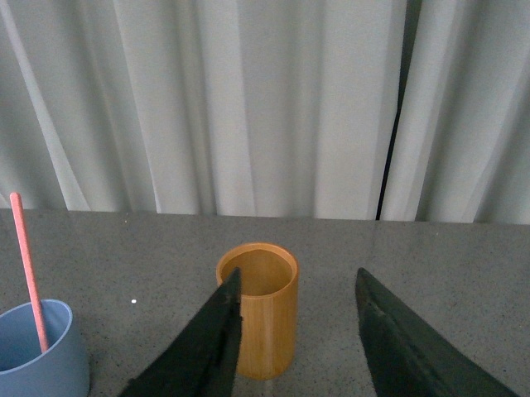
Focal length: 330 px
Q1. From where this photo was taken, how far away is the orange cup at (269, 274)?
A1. It's about 36.7 cm away.

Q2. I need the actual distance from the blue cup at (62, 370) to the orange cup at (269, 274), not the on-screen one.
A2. It's about 21.0 cm.

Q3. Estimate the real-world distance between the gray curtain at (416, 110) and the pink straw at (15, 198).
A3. About 53.8 cm.

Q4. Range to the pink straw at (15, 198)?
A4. I'd say 30.1 cm.

